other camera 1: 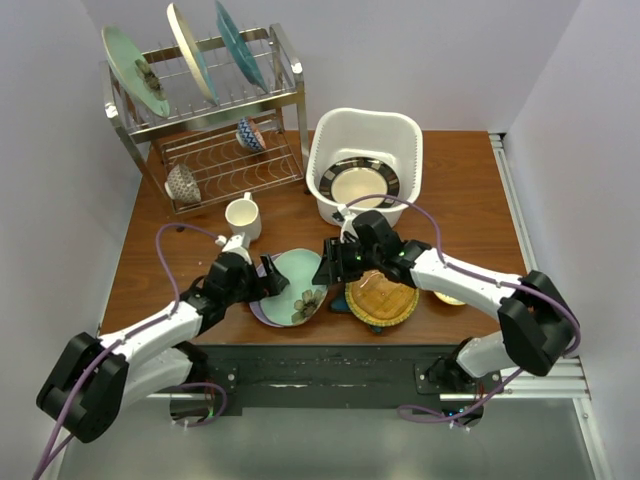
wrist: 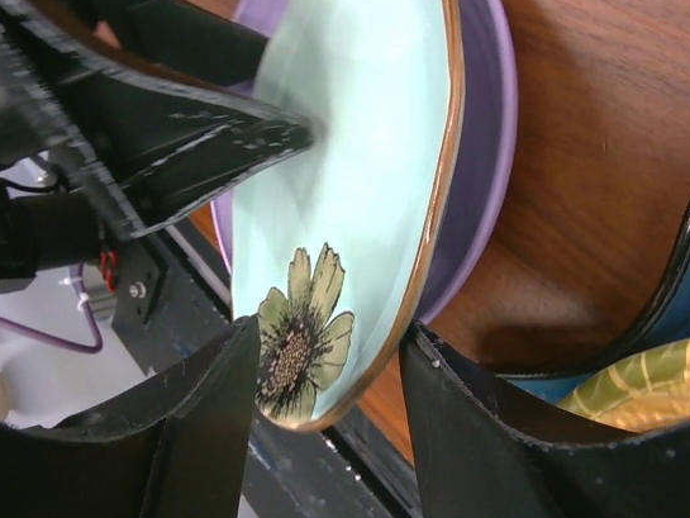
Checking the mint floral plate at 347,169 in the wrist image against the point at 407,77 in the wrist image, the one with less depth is the point at 407,77 in the wrist image.
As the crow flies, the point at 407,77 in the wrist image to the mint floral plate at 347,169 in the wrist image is 4.2 cm.
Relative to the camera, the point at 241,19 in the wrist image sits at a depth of 25.5 cm.
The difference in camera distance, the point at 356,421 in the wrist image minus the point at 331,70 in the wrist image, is 9.7 cm.
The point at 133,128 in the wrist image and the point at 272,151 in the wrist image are 5.3 cm apart.
